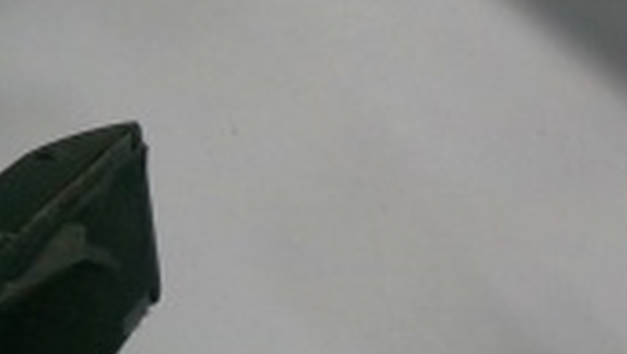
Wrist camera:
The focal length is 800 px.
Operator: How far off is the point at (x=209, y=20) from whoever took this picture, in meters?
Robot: The point at (x=209, y=20) sits 0.234m from the camera.
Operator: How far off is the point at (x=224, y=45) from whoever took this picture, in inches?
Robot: The camera sees the point at (x=224, y=45) at a depth of 9.0in.
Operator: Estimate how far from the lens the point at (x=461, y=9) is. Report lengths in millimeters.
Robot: In camera coordinates, the point at (x=461, y=9) has a depth of 220mm.
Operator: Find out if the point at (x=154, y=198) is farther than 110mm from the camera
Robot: yes
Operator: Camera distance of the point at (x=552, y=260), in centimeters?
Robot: The point at (x=552, y=260) appears at a camera distance of 17.7cm.
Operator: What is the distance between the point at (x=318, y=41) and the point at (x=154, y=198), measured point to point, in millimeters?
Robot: Going straight from the point at (x=318, y=41) to the point at (x=154, y=198) covers 61mm.
